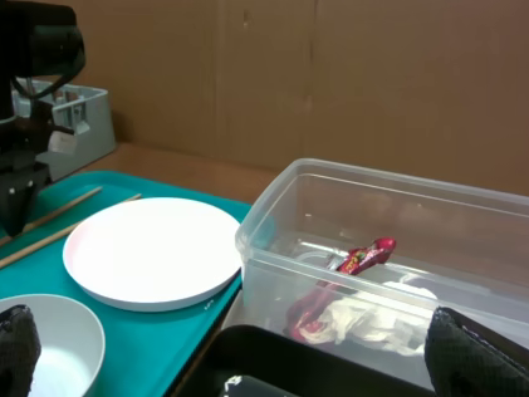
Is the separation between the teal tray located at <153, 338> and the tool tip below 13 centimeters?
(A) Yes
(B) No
B
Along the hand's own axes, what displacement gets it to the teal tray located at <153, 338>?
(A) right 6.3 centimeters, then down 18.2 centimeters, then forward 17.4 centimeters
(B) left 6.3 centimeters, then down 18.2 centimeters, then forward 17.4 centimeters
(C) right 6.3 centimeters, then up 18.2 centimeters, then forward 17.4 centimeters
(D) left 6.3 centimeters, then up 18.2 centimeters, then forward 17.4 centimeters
B
